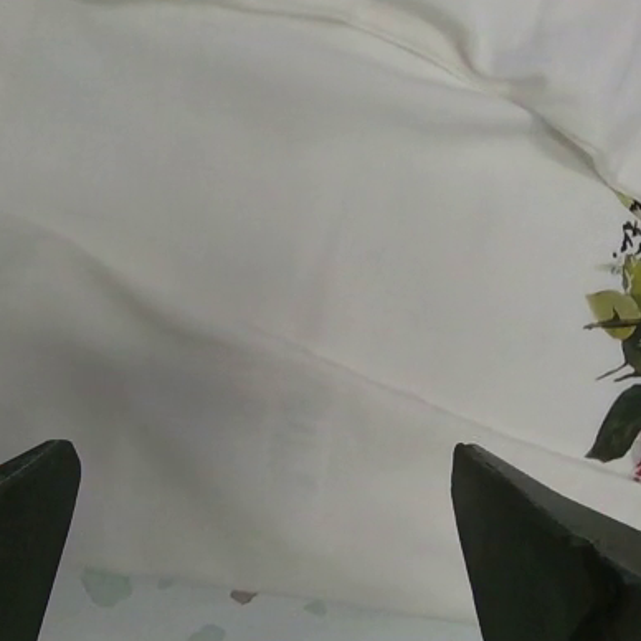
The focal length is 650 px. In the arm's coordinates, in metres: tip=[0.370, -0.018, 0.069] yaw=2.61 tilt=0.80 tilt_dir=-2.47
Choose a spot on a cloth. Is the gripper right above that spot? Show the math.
Cloth: pixel (260, 225)
Going straight down, the gripper lands at: (206, 410)
Gap right in the image ≈ 0.018 m
Gap up in the image ≈ 0.057 m
Image right, in the arm's axes = (cos(yaw), sin(yaw)) = (cos(2.61), sin(2.61)) = (-0.862, 0.507)
Image up, in the arm's axes = (-sin(yaw), cos(yaw)) = (-0.507, -0.862)
Move = gap right * image right + gap up * image up = 0.018 * (-0.862, 0.507) + 0.057 * (-0.507, -0.862) = (-0.044, -0.040) m
New position = tip + move = (0.370, -0.018) + (-0.044, -0.040) = (0.326, -0.058) m
Distance to move = sqrt((-0.044)^2 + (-0.040)^2) = 0.059 m
Lined up (within 0.02 m)? 0.059 >= 0.02, so no
